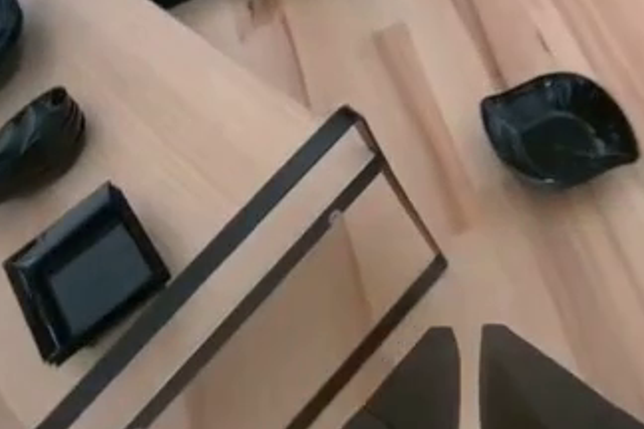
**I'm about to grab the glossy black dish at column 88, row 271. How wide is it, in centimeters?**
6.4 cm

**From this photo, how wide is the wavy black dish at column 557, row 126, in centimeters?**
8.0 cm

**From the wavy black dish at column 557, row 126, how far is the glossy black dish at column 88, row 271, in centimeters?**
28.4 cm

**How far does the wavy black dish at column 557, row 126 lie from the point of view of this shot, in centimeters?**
41.3 cm

